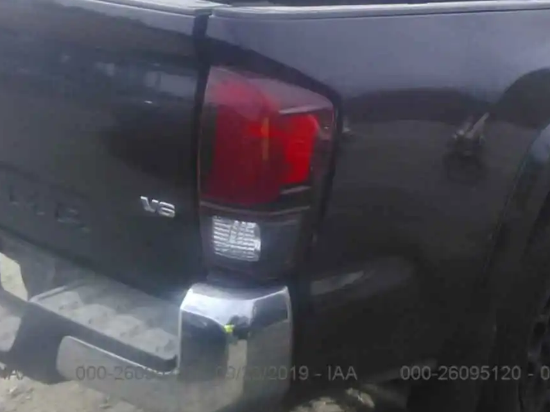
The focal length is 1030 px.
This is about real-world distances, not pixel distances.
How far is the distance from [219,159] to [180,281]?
350 mm

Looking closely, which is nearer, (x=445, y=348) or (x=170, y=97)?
(x=170, y=97)

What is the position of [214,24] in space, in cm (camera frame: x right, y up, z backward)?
(-13, 39, -221)

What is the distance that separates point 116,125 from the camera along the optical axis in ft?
8.04

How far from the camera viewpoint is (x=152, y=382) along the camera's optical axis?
2.37m

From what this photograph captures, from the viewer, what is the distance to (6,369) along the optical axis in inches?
117

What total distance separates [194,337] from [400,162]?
63 centimetres

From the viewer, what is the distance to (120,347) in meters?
2.42

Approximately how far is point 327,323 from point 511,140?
0.73 meters

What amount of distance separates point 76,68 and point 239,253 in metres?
0.63

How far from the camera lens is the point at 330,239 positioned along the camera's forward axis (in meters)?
2.37

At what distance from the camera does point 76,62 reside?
8.27 feet

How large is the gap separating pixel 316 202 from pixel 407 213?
291 mm

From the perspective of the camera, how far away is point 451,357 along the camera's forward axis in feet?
9.11

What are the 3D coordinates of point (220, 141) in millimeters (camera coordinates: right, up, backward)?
(-117, 140, -2262)

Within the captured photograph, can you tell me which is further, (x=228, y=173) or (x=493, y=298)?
(x=493, y=298)

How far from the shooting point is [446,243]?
2.62 metres

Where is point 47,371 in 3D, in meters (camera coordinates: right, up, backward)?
(-0.55, -0.40, -2.63)

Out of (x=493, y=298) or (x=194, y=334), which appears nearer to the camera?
(x=194, y=334)

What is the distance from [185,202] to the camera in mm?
2361

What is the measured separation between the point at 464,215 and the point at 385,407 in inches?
24.1
